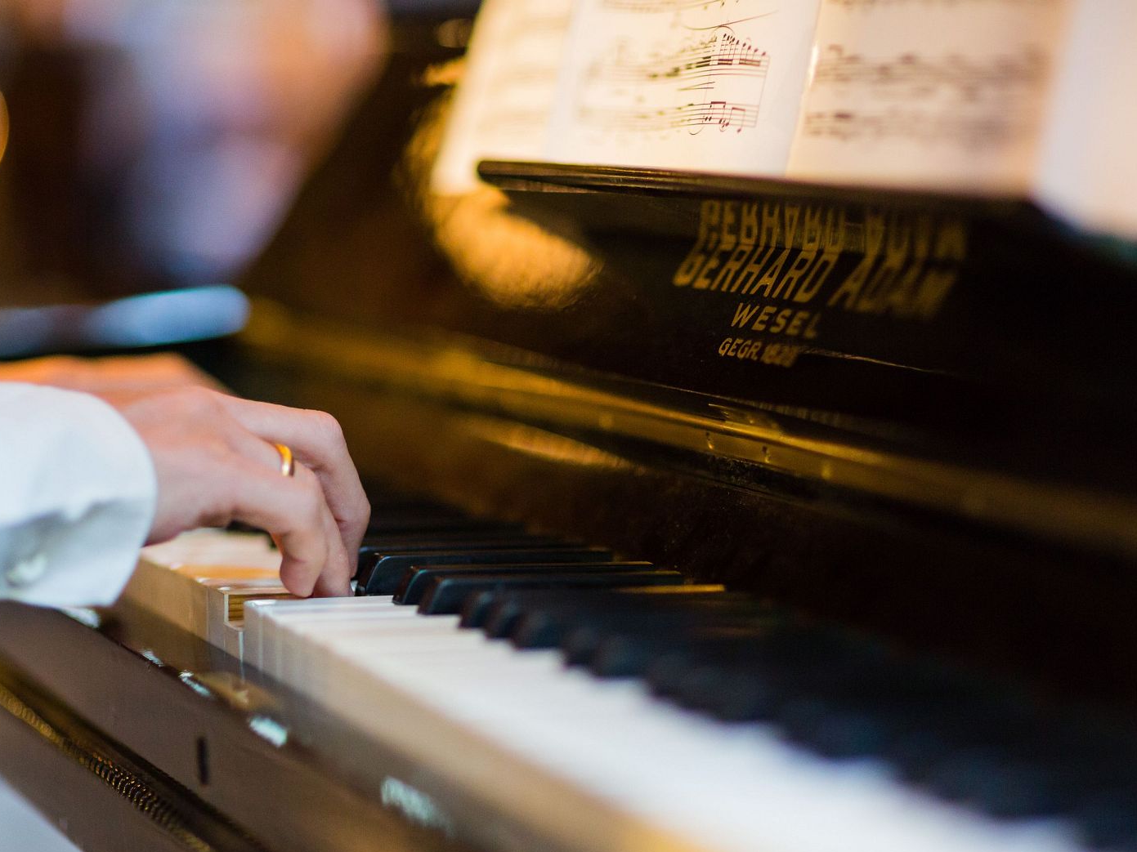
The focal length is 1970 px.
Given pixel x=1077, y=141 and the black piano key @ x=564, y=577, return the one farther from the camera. Farther: the black piano key @ x=564, y=577
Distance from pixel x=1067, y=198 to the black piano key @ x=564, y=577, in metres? Roughly 0.177 metres in a straight line.
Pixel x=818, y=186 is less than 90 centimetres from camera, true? yes
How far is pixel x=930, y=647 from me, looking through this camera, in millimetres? Depth: 499 millimetres.
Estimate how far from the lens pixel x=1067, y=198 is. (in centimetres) 48.3 centimetres from the camera.
